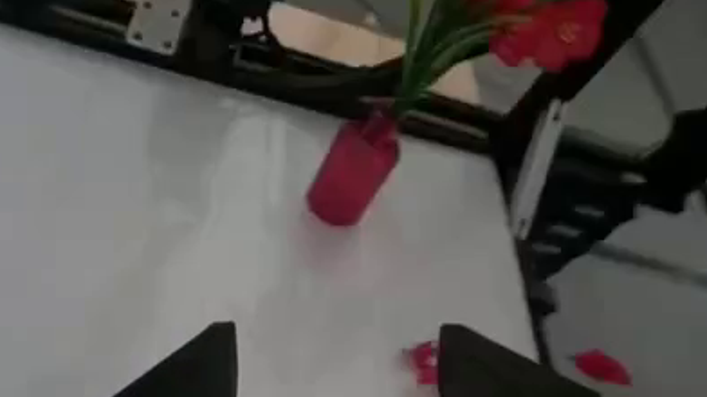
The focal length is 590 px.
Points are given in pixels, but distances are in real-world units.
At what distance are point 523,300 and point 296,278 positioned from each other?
0.807 ft

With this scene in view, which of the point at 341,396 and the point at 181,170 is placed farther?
the point at 181,170

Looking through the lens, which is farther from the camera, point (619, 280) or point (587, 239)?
point (619, 280)

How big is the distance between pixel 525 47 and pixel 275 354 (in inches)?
11.53

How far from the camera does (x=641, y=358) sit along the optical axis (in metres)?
1.847

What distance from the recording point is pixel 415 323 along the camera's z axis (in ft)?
1.766

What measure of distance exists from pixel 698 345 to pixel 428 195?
69.49 inches

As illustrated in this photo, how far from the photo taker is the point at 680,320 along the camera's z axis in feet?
6.663

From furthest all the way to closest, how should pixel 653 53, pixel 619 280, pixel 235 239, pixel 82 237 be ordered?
pixel 653 53 → pixel 619 280 → pixel 235 239 → pixel 82 237

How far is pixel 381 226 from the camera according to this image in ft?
1.958

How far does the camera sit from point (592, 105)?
2767mm

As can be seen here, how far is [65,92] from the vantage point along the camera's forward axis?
542 mm

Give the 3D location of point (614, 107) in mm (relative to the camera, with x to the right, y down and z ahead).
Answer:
(1176, -405, 2838)

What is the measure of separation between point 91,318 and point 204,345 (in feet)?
1.241

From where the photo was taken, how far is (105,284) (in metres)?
0.439

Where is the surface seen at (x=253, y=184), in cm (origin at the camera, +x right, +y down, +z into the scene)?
(-9.8, -1.3, 56.4)

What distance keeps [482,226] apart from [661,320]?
1635mm

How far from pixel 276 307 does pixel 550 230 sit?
470 mm

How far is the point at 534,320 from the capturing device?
60.0 cm

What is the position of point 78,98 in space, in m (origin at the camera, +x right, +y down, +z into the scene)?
(-0.263, -0.096, 0.544)

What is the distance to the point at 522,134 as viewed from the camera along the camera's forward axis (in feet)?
2.304

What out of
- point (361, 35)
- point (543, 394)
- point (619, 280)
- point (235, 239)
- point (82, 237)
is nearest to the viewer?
point (543, 394)

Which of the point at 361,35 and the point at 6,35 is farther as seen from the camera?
the point at 361,35
